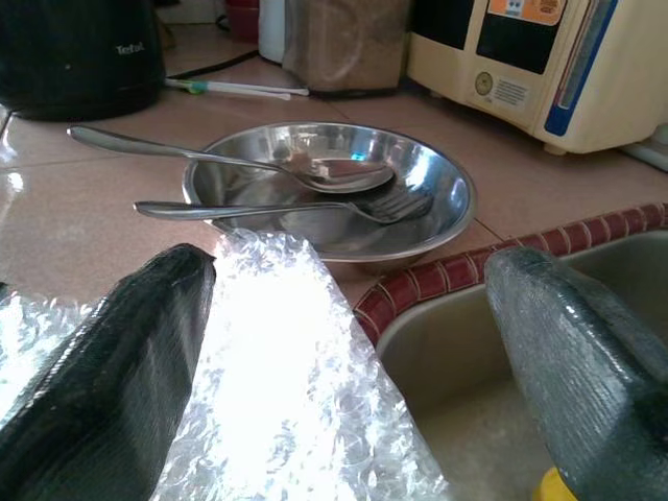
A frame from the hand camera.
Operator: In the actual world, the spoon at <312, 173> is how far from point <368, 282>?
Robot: Somewhere around 10.0 centimeters.
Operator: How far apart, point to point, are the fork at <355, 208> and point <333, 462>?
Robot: Straight line: 18.0 centimeters.
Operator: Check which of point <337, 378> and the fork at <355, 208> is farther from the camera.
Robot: Probably the fork at <355, 208>.
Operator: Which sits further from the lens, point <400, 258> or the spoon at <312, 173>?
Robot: Farther: the spoon at <312, 173>
